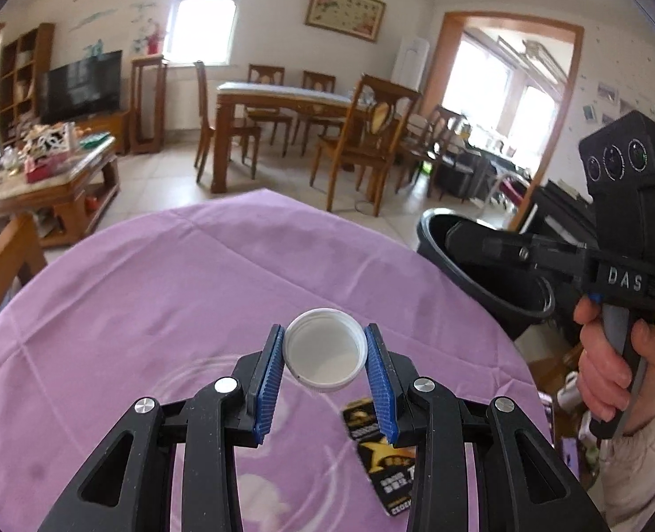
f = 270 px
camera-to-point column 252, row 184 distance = 2.13 metres
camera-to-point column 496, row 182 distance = 2.54 metres
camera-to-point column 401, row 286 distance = 0.28 metres
